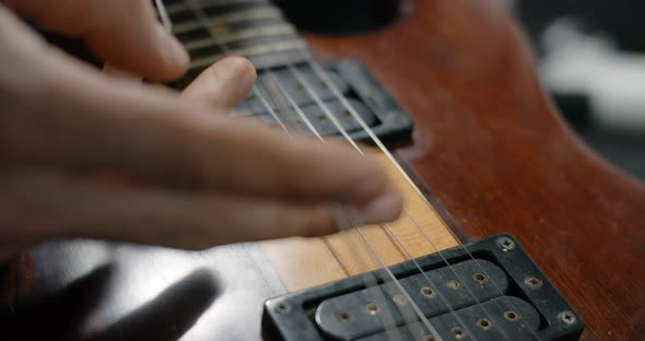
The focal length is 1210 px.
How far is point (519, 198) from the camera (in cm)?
48.9
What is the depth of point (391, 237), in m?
0.446
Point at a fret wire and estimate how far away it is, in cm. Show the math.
Pixel: (254, 51)
Edge pixels: (190, 63), (305, 44)
Size in pixels = √((305 − 190)² + (63 − 44)²) = 117 px
Actual size ≈ 5.3 cm
Distance = focal length × actual size ÷ size in pixels = 1210 × 5.3 ÷ 117 = 54.8 cm
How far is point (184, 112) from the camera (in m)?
0.328
